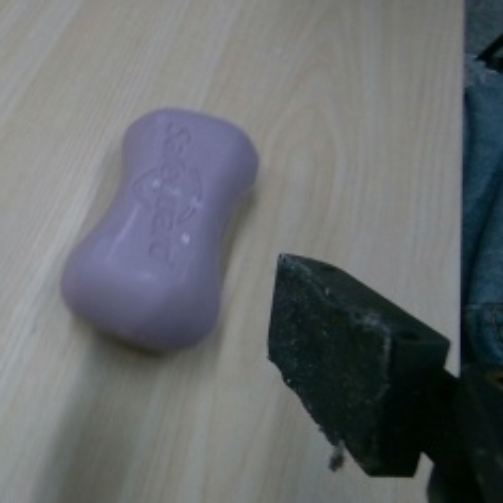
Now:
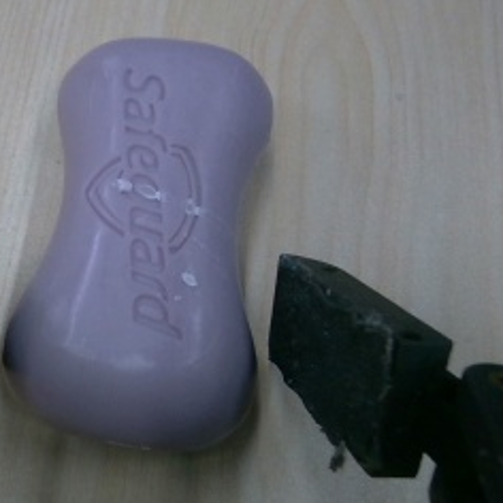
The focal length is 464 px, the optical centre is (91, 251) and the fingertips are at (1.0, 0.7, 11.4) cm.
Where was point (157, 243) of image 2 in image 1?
[170, 217]
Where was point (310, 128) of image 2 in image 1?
[286, 189]
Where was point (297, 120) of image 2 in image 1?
[279, 183]
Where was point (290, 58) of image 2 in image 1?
[281, 144]
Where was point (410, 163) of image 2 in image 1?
[351, 222]
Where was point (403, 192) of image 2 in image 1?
[343, 239]
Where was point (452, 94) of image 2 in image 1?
[388, 184]
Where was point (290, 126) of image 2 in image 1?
[273, 186]
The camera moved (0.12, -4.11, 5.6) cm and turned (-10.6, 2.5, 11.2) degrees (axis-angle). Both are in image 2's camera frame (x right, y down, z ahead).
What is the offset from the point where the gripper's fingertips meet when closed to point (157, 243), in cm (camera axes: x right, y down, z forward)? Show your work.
Same point in image 1: (170, 217)
Lens distortion: small
Without the rotation = (170, 217) rotated by (10.6, -2.5, -11.2) degrees = (135, 116)
Parallax in y = 116 − 243 = -127 px
Pixels from centre = 116 − 251 = -135 px
Depth = (focal length × move down − pixels from centre × move ahead) ÷ parallax = (464 × (-4.11) − (-135) × 5.6) ÷ (-127) = (-1907.04 − (-756)) ÷ (-127) = -1151.04 ÷ (-127) = 9.1 cm
Right of the camera = (x − centre x) × depth ÷ focal length = (157 − 91) × 9.1 ÷ 464 = 1.3 cm
Down from the camera = (y − centre y) × depth ÷ focal length = (243 − 251) × 9.1 ÷ 464 = -0.2 cm
From the fingertips = (right, down, depth) − fingertips = (1.3, -0.2, 9.1) − (1.0, 0.7, 11.4) = (0.3, -0.9, -2.3) cm
Between the fingers? maybe
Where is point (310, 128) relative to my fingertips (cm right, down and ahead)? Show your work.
Same point in image 1: (286, 189)
Lens distortion: small
Without the rotation = (286, 189) rotated by (10.6, -2.5, -11.2) degrees = (247, 64)
Parallax in y = 64 − 128 = -64 px
Pixels from centre = 64 − 251 = -187 px
Depth = (focal length × move down − pixels from centre × move ahead) ÷ parallax = (464 × (-4.11) − (-187) × 5.6) ÷ (-64) = (-1907.04 − (-1047.2)) ÷ (-64) = -859.84 ÷ (-64) = 13.4 cm
Right of the camera = (x − centre x) × depth ÷ focal length = (310 − 91) × 13.4 ÷ 464 = 6.3 cm
Down from the camera = (y − centre y) × depth ÷ focal length = (128 − 251) × 13.4 ÷ 464 = -3.6 cm
From the fingertips = (right, down, depth) − fingertips = (6.3, -3.6, 13.4) − (1.0, 0.7, 11.4) = (5.3, -4.3, 2.0) cm
Between the fingers? no
